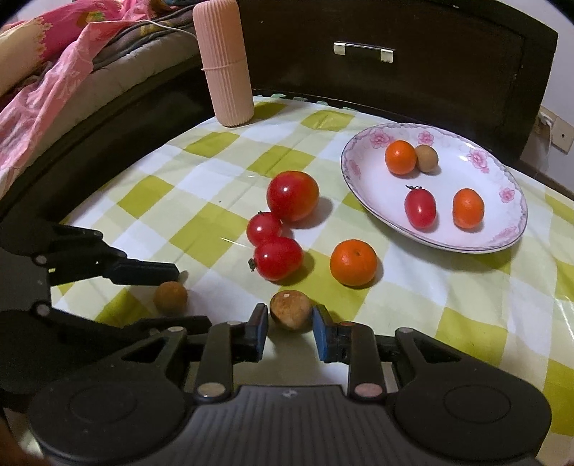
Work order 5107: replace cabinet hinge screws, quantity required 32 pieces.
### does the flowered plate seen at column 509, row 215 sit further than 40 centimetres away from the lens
No.

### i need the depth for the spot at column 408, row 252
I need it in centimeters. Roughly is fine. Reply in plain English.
The depth of the spot at column 408, row 252 is 20 centimetres.

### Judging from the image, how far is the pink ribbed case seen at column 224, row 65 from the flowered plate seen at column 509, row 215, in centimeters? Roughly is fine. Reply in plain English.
In the real scene, the pink ribbed case seen at column 224, row 65 and the flowered plate seen at column 509, row 215 are separated by 35 centimetres, point to point.

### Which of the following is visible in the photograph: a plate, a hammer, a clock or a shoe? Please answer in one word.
Plate

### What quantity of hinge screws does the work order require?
The work order requires 32 pieces.

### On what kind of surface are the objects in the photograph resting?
The objects are resting on a surface with a yellow and white checked pattern.

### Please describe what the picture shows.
The picture shows black gripper fingers around a small brown round item, with red and orange fruit-like items nearby and a plate holding several more.

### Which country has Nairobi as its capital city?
Nairobi is the capital city of Kenya.

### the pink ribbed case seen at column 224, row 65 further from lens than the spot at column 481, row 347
Yes.

